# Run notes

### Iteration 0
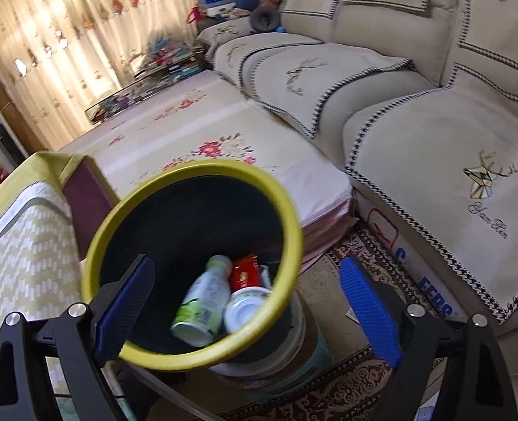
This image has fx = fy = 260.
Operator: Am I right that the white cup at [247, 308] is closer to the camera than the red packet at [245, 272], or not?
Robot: yep
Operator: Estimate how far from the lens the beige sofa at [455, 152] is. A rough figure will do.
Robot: 449 millimeters
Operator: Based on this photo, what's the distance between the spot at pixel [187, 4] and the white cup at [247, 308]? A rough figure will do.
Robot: 2785 millimeters

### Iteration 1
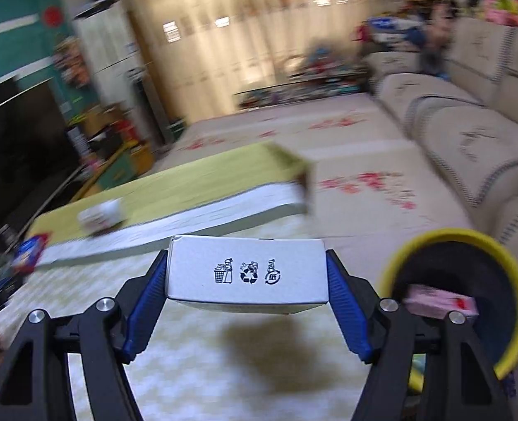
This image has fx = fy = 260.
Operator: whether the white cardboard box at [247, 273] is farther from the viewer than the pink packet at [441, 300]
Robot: nope
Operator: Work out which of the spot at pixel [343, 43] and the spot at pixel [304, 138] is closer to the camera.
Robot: the spot at pixel [304, 138]
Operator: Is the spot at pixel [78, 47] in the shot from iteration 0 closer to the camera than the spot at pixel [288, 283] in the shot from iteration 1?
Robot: nope

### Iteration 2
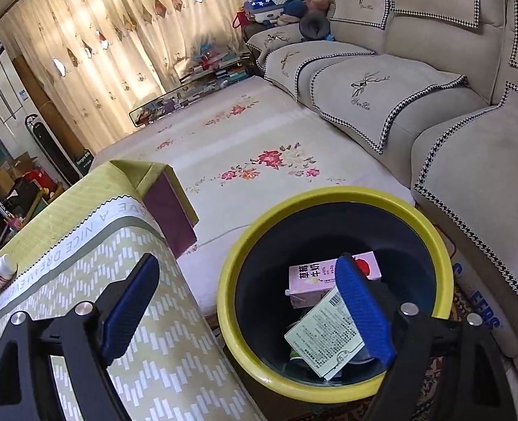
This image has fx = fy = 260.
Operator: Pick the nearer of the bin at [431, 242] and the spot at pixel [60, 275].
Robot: the bin at [431, 242]
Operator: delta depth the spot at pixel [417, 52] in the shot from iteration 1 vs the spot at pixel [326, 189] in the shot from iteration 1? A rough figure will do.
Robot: 254 millimeters
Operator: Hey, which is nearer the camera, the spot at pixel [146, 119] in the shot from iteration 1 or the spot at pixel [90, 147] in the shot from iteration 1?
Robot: the spot at pixel [90, 147] in the shot from iteration 1
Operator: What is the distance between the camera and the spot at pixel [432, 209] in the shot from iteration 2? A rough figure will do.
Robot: 651 millimeters
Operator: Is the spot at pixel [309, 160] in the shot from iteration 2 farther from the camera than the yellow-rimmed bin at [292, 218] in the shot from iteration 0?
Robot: yep
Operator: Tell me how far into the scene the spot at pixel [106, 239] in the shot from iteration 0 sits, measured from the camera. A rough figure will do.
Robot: 259 millimeters
